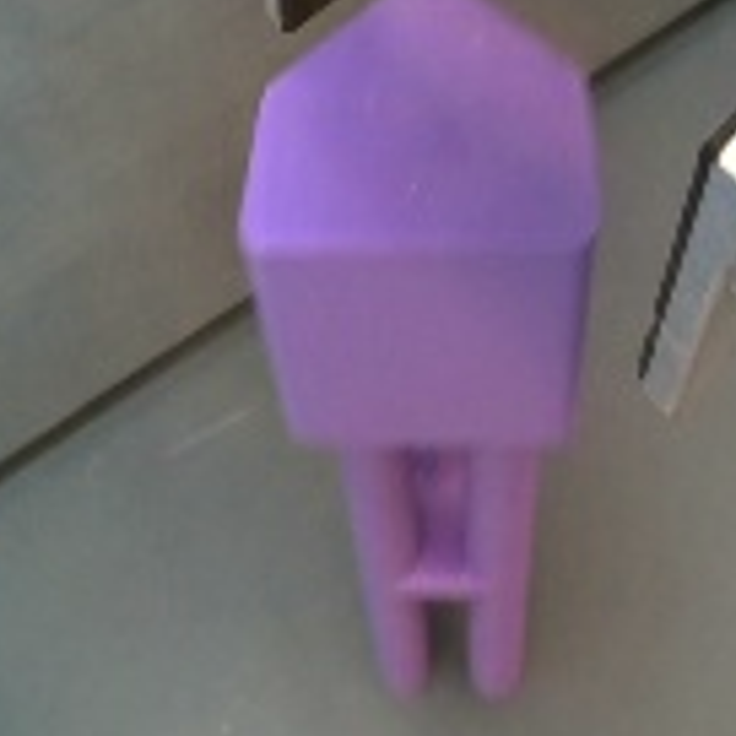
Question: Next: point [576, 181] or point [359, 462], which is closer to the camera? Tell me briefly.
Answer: point [576, 181]

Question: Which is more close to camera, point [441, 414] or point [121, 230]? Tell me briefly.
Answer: The closer one is point [441, 414].

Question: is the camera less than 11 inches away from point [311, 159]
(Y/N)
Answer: Y

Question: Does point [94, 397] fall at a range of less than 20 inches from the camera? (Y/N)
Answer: Y

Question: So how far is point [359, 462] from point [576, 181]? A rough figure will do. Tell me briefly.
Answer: Straight line: 3 inches.

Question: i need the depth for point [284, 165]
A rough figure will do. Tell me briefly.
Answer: Estimated at 5 inches.

